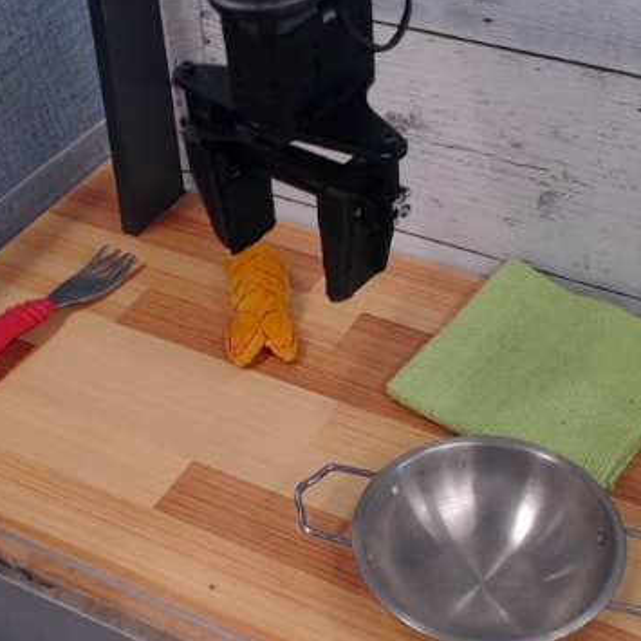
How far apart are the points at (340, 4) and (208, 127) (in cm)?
6.9
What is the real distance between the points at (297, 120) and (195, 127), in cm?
5.2
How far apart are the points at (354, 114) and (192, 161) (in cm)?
7.2
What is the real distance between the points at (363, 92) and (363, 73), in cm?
0.9
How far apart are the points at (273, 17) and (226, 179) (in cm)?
8.3
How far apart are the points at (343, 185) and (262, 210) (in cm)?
7.7
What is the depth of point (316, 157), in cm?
38.4
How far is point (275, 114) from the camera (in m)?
0.364
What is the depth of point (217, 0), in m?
0.336
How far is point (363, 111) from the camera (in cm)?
36.9
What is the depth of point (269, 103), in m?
0.363
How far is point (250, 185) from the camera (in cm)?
42.2
